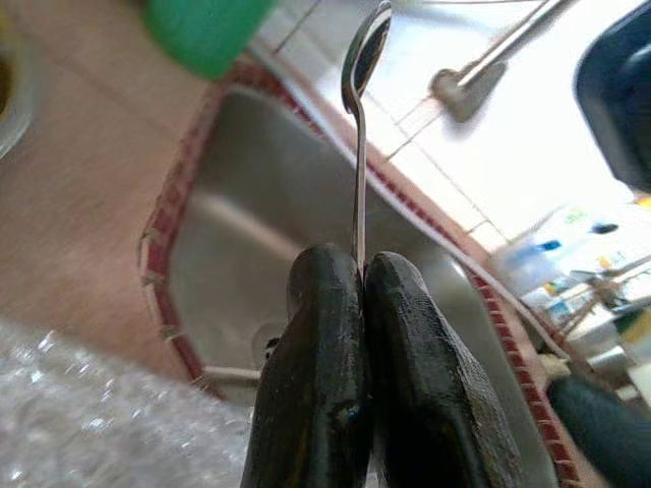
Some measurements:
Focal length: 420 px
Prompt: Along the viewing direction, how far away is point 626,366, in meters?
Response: 0.780 m

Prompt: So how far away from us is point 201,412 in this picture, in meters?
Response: 0.118 m

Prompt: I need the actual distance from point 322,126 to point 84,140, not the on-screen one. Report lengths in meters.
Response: 0.270 m

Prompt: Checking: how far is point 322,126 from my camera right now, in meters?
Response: 0.408 m

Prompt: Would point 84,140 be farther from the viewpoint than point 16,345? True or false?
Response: true

